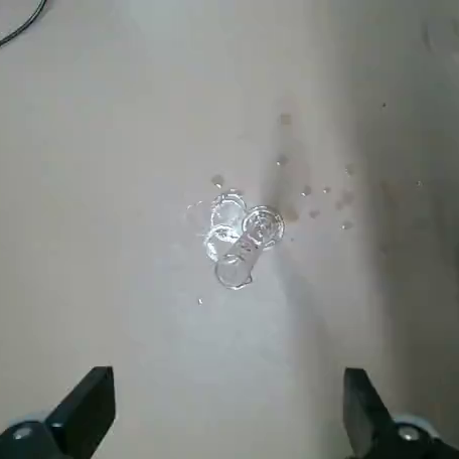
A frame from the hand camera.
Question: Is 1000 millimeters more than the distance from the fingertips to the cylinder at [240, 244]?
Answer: Yep.

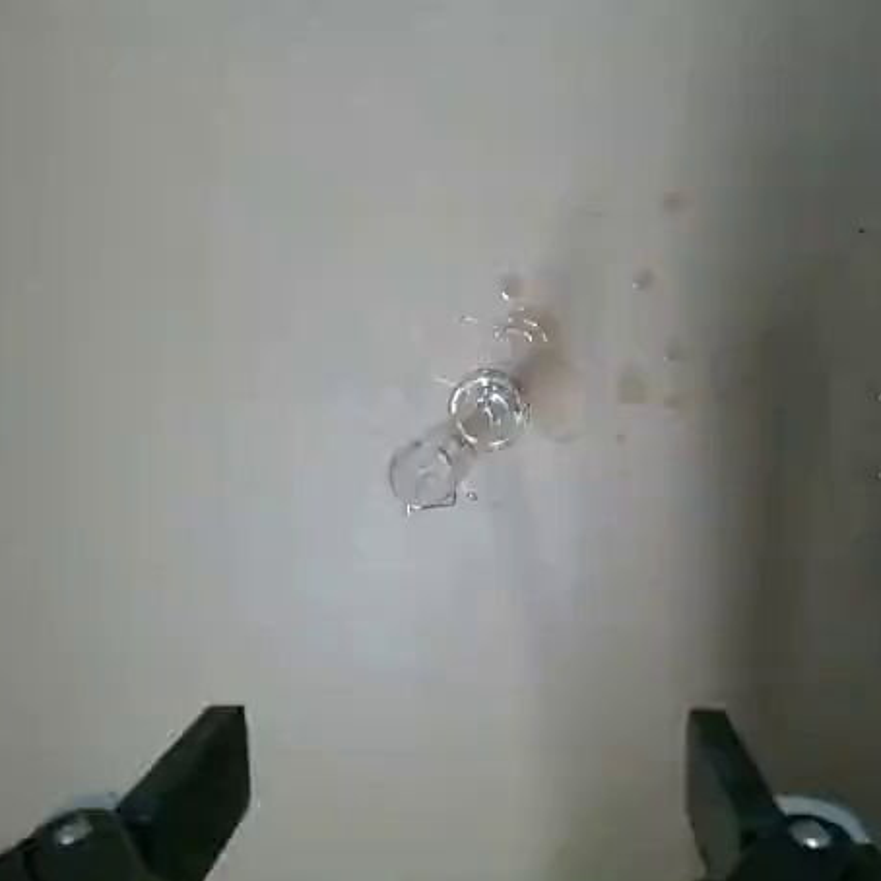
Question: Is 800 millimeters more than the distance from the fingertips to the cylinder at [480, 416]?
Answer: Yep.

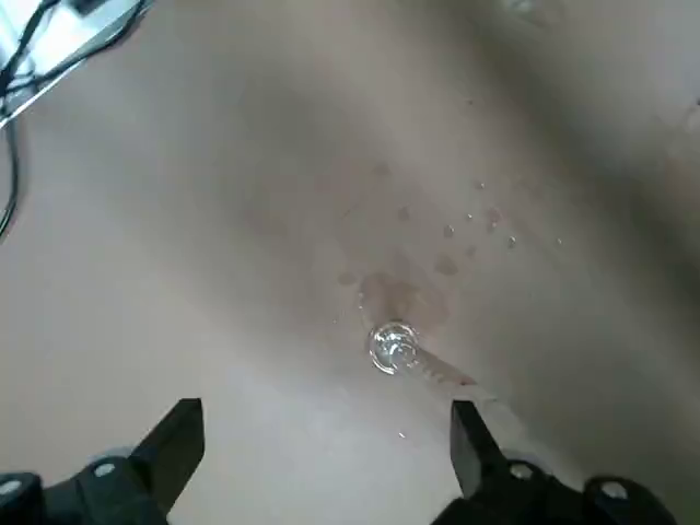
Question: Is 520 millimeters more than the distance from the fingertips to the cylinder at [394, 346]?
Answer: Yep.

